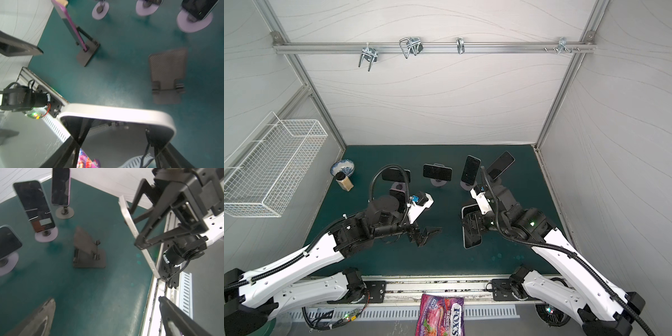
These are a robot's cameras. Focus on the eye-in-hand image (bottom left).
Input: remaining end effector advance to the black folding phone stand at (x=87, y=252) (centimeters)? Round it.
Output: About 20 cm.
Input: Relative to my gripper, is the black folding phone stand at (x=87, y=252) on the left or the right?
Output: Left, that's it.
